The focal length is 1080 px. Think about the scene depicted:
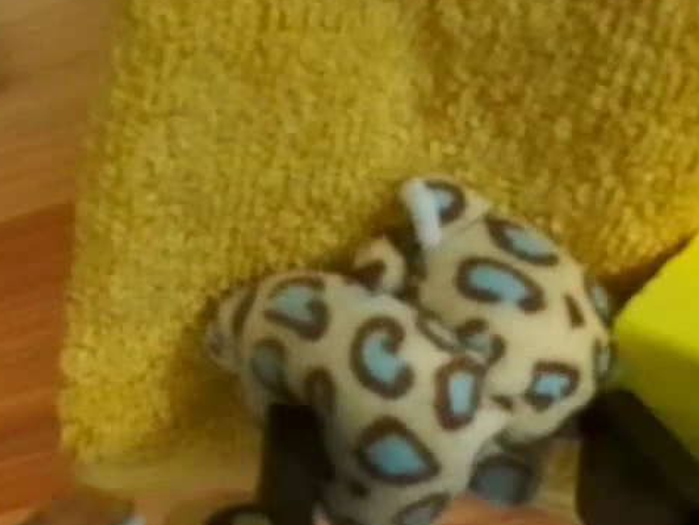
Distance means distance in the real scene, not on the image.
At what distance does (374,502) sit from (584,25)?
72 millimetres

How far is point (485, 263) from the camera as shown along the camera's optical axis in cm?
15.6

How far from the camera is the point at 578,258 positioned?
173mm

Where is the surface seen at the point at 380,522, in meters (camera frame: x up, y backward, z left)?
(-0.036, -0.150, -0.004)

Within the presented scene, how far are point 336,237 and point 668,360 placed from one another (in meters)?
0.051

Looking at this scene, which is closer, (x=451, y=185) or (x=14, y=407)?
(x=451, y=185)

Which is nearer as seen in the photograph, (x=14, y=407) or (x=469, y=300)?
(x=469, y=300)

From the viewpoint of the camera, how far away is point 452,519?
215mm

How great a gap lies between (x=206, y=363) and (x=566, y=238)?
0.060 m

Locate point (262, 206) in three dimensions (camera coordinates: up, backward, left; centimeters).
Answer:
(0.8, -16.2, 1.3)

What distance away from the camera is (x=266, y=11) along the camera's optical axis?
0.148m

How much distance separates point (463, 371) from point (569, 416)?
0.069ft

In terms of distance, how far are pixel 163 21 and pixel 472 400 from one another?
0.066 meters

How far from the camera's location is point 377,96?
0.158m

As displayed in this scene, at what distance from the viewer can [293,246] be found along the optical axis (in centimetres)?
16.5

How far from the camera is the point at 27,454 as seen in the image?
20.4cm

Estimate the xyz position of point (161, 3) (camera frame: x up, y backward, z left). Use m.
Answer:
(0.034, -0.146, 0.025)

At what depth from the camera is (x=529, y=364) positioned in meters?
0.150

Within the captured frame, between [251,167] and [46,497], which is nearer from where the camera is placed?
[251,167]

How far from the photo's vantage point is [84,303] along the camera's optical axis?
16.5 cm

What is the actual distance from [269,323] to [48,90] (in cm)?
5.2
